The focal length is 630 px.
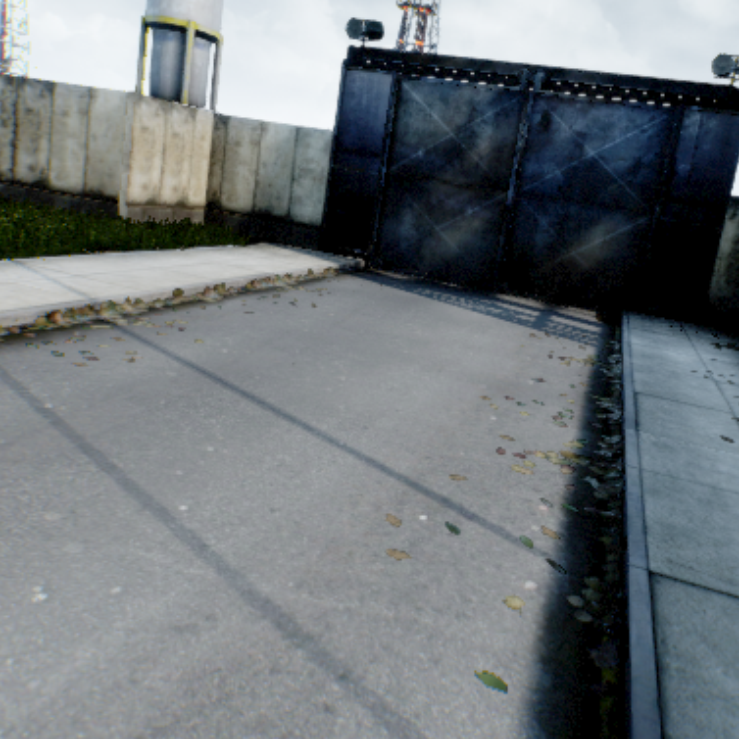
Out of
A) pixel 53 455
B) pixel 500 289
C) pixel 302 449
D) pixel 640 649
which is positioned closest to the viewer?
pixel 640 649

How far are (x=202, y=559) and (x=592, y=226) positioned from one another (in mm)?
14559

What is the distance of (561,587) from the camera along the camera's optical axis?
4441 mm

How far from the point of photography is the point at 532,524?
5.22 metres

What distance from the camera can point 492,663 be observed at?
3.71 metres

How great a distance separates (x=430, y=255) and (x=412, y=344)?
26.6 ft

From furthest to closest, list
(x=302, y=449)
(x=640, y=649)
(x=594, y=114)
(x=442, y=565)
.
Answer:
(x=594, y=114) → (x=302, y=449) → (x=442, y=565) → (x=640, y=649)

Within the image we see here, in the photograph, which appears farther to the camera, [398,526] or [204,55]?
[204,55]

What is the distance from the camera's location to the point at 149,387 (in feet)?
23.6

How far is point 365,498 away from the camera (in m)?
5.35

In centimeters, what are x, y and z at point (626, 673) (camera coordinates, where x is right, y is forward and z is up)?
(146, 362, -169)

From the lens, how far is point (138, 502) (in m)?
4.96

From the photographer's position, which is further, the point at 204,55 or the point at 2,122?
the point at 204,55

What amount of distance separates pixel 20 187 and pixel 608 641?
1976 centimetres

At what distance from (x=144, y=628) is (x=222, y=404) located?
336cm

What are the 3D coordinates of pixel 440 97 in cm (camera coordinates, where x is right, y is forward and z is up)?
(200, 1683, 773)

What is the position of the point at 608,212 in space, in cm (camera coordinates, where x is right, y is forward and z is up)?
(644, 1583, 423)

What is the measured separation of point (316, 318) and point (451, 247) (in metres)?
7.57

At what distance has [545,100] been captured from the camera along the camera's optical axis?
15.8 metres

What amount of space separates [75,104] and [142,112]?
6.34 feet

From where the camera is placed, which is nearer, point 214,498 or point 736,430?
point 214,498

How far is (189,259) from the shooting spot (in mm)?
14347

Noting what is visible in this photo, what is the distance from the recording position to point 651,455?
21.0ft
